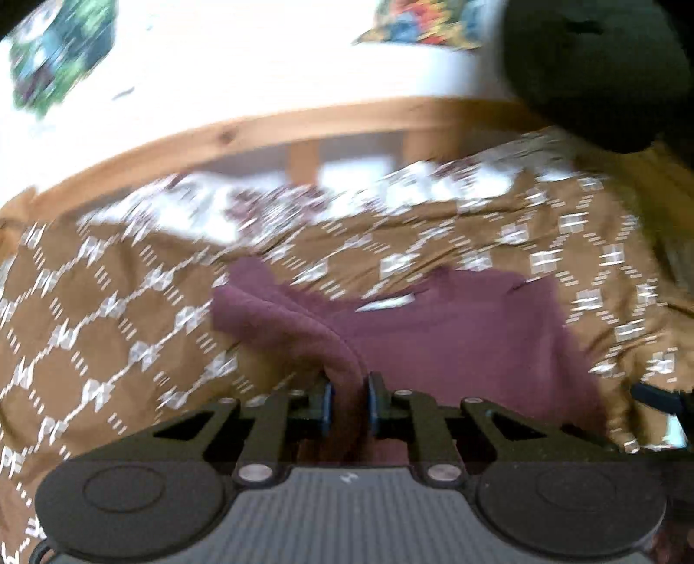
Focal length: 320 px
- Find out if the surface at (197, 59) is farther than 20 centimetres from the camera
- Yes.
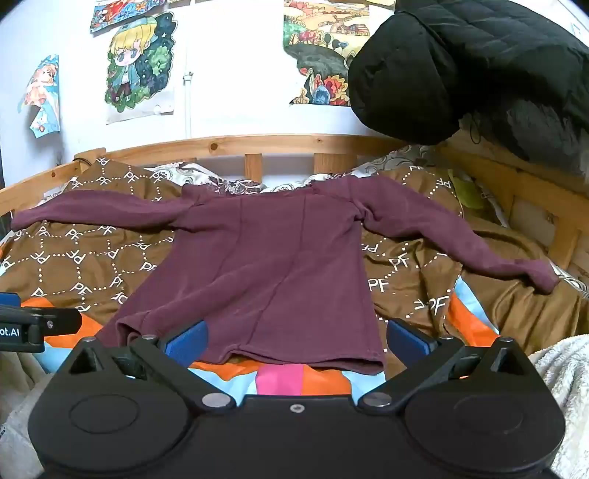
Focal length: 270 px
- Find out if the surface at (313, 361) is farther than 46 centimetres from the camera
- No.
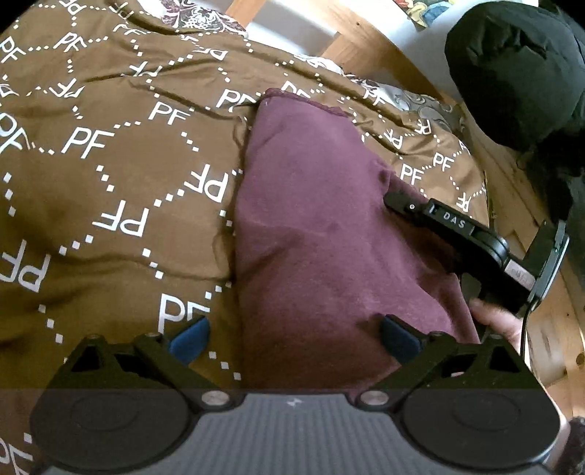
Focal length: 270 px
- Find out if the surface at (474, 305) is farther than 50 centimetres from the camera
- No.
